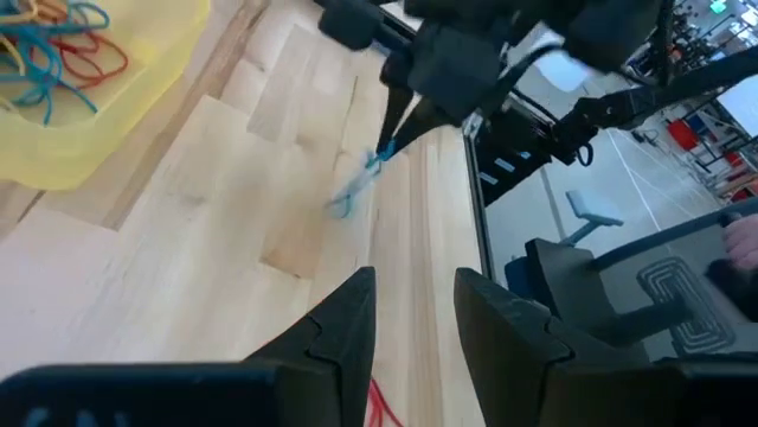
**Question:** How far is the translucent yellow bin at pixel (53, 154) from the fingertips, broken down into sideways, up-down and forward-back?
**Answer:** Your fingertips get to the translucent yellow bin if you move the hand 18.3 cm left, 1.8 cm up and 10.1 cm forward.

